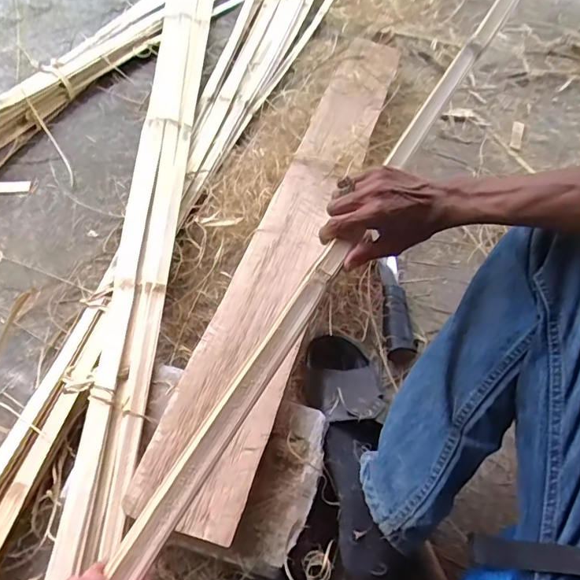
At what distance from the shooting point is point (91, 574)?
350 millimetres

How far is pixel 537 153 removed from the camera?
3.382ft

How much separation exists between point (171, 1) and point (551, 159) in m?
0.981

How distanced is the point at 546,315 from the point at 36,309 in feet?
2.439

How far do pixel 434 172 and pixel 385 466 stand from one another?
26.66 inches

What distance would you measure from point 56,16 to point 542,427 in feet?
4.628

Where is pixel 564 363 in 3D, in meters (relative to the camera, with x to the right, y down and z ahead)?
(0.269, 0.072, 0.476)

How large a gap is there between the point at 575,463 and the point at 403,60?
101.4 centimetres

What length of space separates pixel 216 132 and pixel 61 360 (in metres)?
0.531

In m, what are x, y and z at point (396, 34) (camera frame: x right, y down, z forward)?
(0.271, -0.654, 1.244)

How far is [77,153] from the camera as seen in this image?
1.004m

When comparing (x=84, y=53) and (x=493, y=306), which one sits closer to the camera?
(x=493, y=306)

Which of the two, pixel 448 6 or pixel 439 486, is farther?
pixel 448 6

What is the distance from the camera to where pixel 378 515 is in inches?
20.67

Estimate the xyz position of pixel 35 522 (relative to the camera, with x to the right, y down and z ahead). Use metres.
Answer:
(-0.323, 0.296, 0.616)

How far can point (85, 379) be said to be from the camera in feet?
2.194

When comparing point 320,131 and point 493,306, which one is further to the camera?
point 320,131

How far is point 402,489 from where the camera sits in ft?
1.728

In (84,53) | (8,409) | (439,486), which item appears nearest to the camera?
(439,486)

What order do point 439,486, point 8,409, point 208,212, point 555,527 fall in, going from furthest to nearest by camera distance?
1. point 208,212
2. point 8,409
3. point 439,486
4. point 555,527

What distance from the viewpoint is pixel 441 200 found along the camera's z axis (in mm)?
505

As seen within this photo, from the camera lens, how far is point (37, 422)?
649mm

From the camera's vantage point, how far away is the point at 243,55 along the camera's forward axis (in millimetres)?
1111
